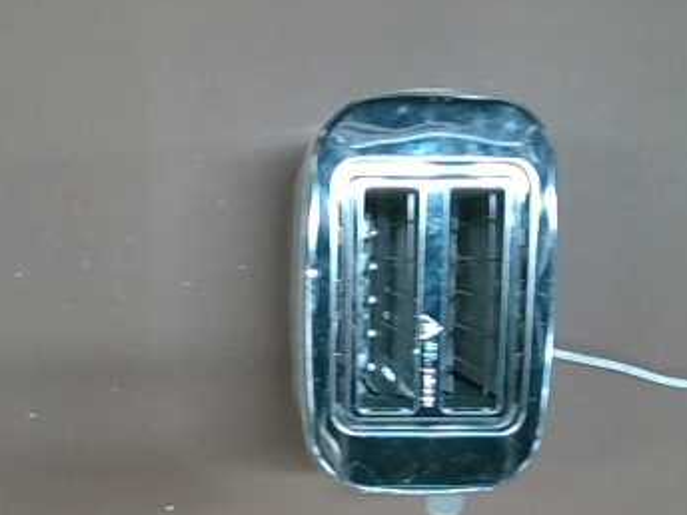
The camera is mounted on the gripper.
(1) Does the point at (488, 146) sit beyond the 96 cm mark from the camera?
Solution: nope
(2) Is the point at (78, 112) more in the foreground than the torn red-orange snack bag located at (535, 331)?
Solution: can't see any torn red-orange snack bag
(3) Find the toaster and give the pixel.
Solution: (428, 324)
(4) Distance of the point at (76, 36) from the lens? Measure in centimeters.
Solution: 63.1
